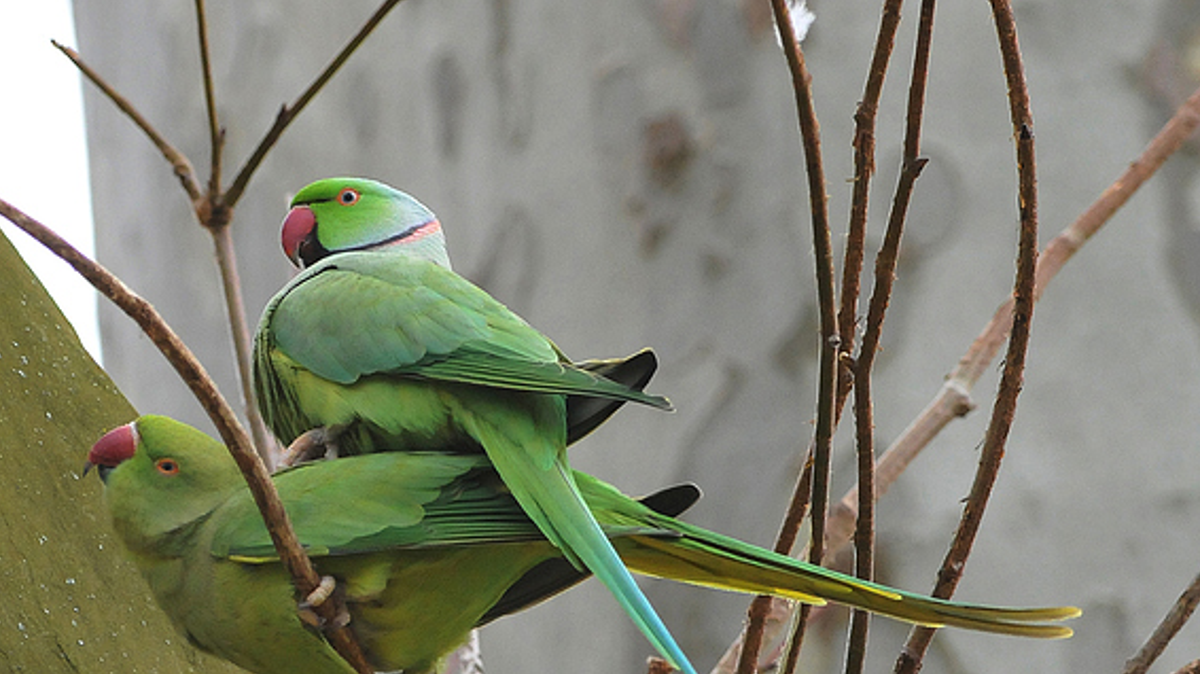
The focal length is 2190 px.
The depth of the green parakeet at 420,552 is 34 inches.
